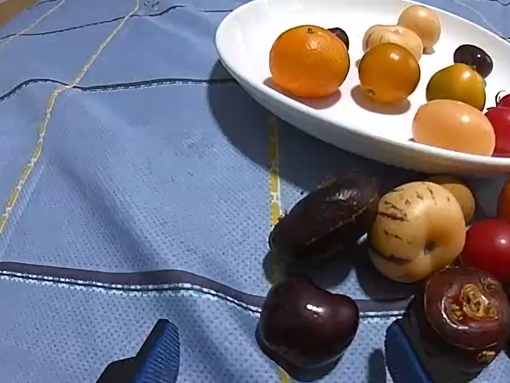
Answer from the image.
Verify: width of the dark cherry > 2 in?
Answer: No.
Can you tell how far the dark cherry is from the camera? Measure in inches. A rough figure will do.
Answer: Around 4 in.
